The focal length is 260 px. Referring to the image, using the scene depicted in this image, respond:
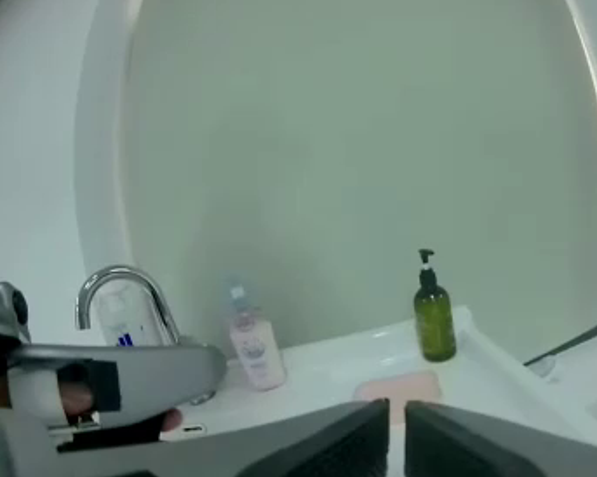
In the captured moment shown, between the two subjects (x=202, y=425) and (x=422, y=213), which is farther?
(x=422, y=213)

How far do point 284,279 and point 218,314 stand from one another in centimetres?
19.6

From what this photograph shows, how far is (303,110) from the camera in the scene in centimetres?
64.4

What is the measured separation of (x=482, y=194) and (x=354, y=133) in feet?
1.23

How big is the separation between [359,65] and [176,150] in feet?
1.67

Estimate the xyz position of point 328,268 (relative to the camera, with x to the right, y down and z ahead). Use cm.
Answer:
(6.9, 7.3, 64.0)

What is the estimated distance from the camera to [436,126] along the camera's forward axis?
0.59m

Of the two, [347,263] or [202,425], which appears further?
[347,263]

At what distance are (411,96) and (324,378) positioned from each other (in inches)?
26.68

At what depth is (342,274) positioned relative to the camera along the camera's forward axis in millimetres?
635

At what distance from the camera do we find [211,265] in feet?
2.24

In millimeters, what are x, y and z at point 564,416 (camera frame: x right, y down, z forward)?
(237, 172, 125)

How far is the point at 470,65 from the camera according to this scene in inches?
22.32

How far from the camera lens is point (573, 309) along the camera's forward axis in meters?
0.52

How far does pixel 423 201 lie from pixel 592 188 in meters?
0.64

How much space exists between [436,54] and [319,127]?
0.39 metres

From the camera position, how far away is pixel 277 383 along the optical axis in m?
0.41

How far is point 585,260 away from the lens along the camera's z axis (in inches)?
20.15

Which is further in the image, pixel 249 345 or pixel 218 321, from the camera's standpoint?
pixel 218 321

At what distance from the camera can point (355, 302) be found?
0.63m

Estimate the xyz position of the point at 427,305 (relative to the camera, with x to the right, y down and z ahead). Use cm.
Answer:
(18.8, 10.0, 34.9)
